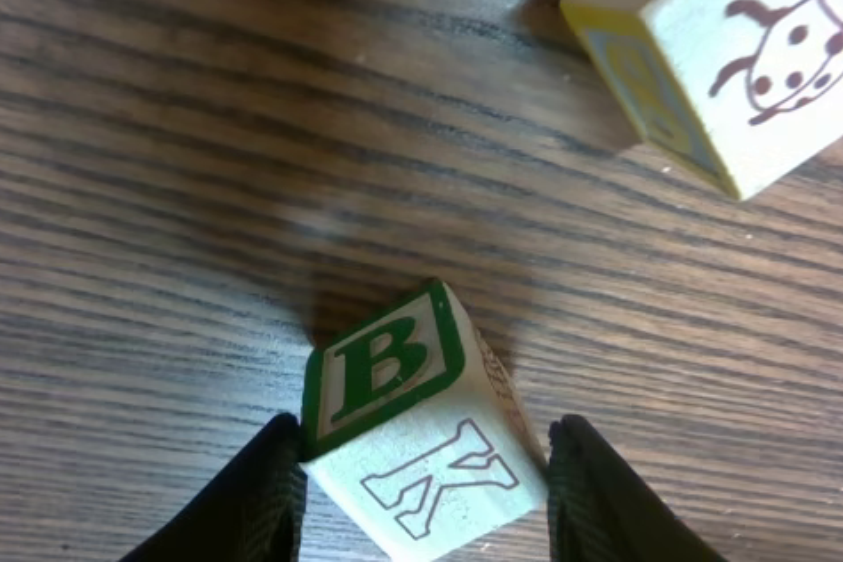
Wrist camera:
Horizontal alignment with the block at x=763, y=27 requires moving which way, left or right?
right
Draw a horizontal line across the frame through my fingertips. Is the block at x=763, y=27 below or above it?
above
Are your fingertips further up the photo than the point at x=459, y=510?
yes
